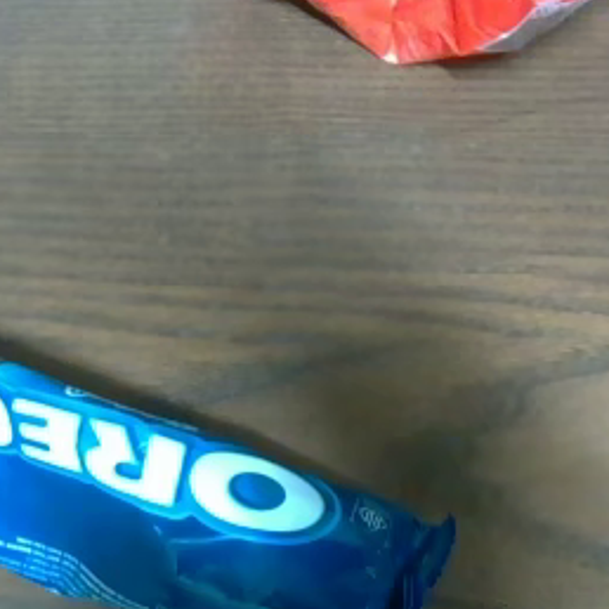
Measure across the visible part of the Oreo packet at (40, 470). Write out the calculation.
Actual size ≈ 4.3 cm
Opposite edges: (2, 562), (74, 388)
Apparent size = √((74 - 2)² + (562 - 388)²) = 188 px
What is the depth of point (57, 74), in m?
0.251
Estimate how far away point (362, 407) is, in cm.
21.0
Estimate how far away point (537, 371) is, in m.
0.213
